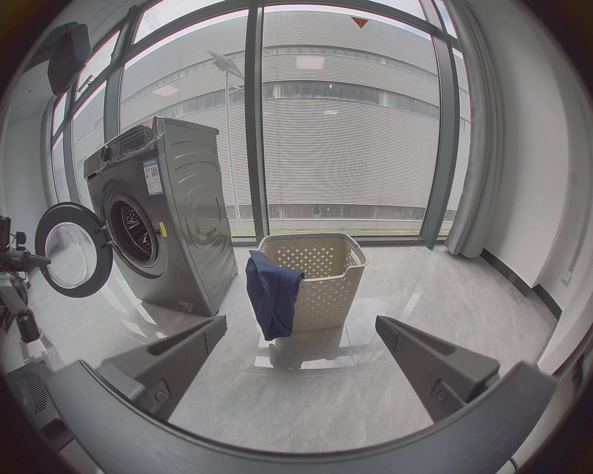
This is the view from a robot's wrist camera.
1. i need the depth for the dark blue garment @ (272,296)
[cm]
43.8
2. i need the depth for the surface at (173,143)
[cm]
38.6
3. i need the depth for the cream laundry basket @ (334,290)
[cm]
52.2
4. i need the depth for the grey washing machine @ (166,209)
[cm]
41.5
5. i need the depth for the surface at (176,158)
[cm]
41.7
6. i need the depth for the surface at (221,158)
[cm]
104.2
